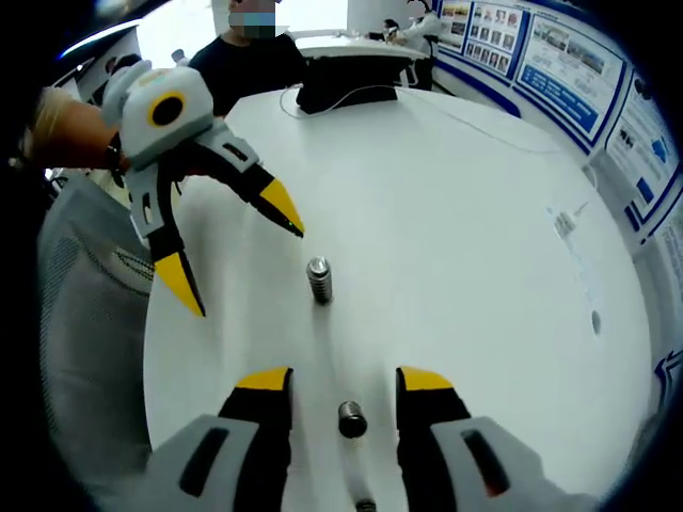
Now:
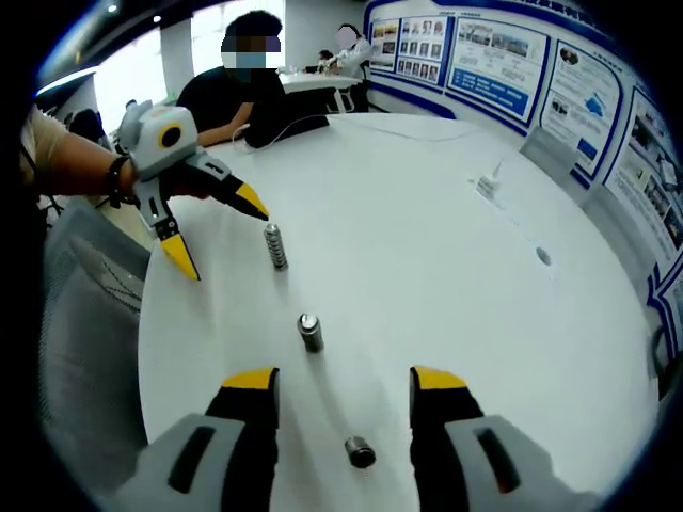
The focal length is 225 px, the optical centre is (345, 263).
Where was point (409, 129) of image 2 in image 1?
[485, 124]
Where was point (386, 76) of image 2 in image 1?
[453, 56]
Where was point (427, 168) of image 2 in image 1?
[507, 181]
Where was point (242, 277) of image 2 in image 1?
[266, 302]
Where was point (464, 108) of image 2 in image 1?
[531, 108]
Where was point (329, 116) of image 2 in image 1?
[397, 89]
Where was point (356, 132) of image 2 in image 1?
[429, 115]
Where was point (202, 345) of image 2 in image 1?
[209, 378]
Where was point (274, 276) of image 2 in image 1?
[308, 310]
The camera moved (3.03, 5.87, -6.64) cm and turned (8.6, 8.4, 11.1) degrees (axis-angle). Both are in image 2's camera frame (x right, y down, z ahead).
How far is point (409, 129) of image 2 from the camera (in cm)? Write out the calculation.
Match in image 1: (485, 124)
Lens distortion: too large to triangulate
Depth ≈ 56.7 cm
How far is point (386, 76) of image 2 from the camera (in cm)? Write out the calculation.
Match in image 1: (453, 56)
Lens distortion: too large to triangulate
Depth ≈ 270.7 cm
